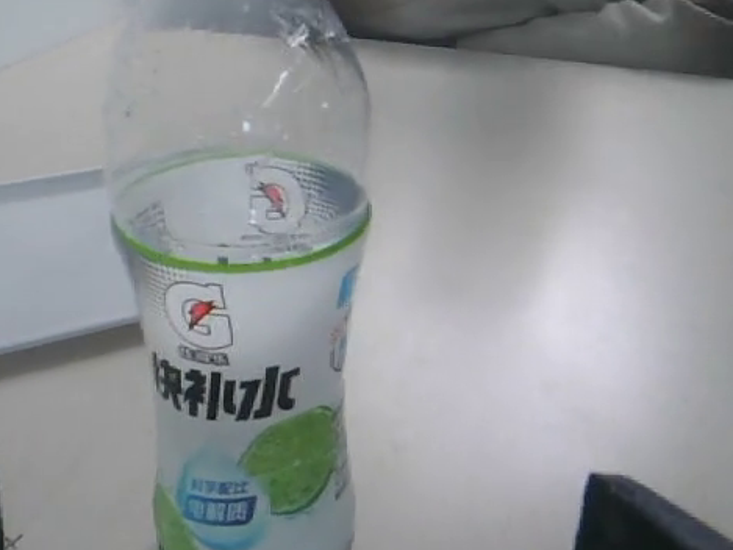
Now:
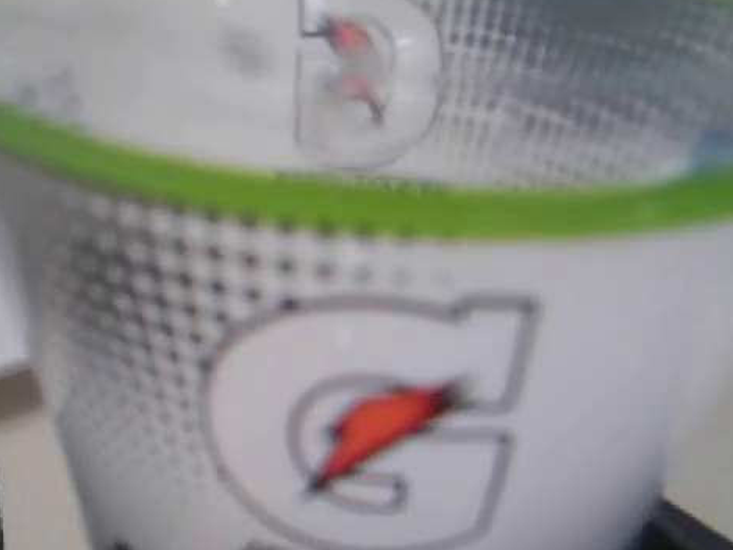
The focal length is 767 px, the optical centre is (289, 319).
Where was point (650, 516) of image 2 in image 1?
on the gripper
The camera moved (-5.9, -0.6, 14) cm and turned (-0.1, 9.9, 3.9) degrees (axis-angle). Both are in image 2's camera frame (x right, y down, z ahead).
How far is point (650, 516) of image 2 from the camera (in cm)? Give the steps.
In image 1: it moves with the camera, so can't triangulate
Depth by eye ≈ 10.2 cm
